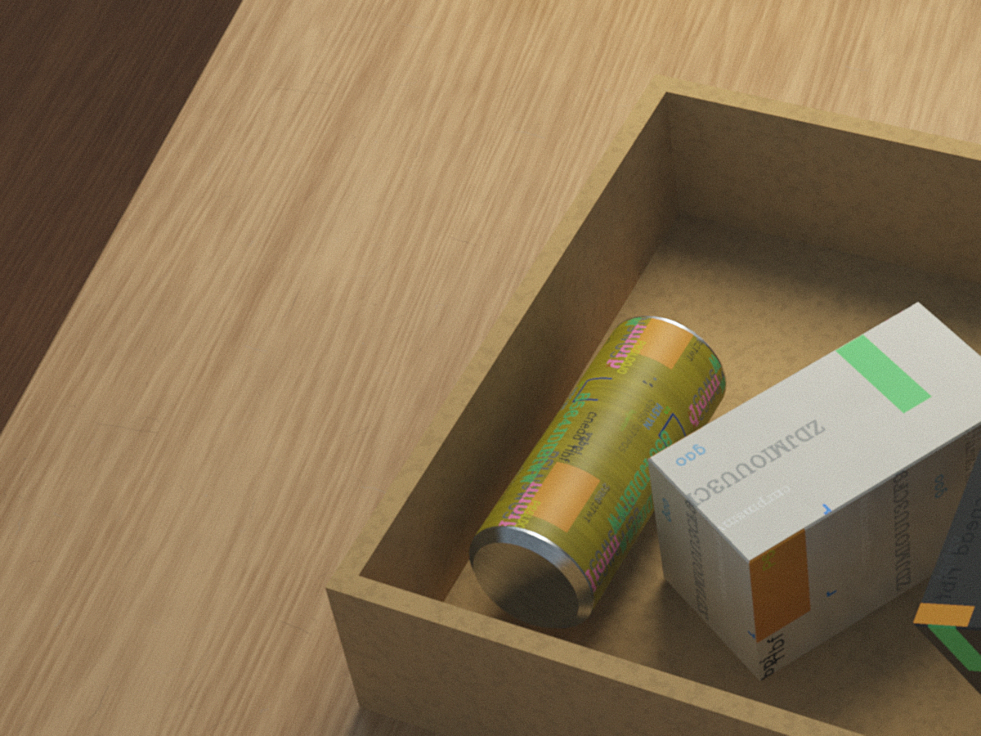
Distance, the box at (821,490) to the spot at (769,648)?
6.7 centimeters
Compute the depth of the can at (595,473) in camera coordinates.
98.7 centimeters
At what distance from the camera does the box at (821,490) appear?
94.6 centimeters
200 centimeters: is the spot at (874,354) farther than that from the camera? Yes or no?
no
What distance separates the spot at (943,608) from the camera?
86.4 centimeters
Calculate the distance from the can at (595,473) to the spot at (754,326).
15.2 centimeters
